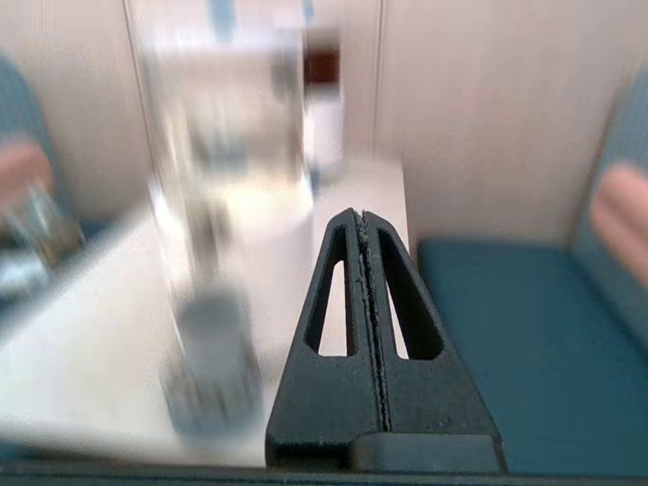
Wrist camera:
What's the distance from my viewpoint to the point at (32,214) in cm? Answer in a sentence.
Answer:
The camera is separated from the point at (32,214) by 136.2 centimeters.
Looking at this photo, what's the depth of the cup at (214,365) in cm? Answer in a sentence.
Answer:
The cup at (214,365) is at a depth of 50.3 centimeters.
nearer the camera? the point at (109,298) or the point at (568,178)
Answer in a sentence.
Answer:
Comparing how far the point at (109,298) and the point at (568,178) are from the camera, the nearer is the point at (109,298).
how far between the point at (267,342) and the cup at (214,365)
[cm] Answer in a sentence.
Answer:
The distance of the point at (267,342) from the cup at (214,365) is about 9.5 centimeters.
Ranking the point at (267,342) and the point at (380,114) by distance from the camera, which comes out farther? Answer in a sentence.
Answer:
Of the point at (267,342) and the point at (380,114), the more remote from the camera is the point at (380,114).
Does the point at (99,352) lie farther from the camera than the point at (245,369)?
Answer:
Yes.
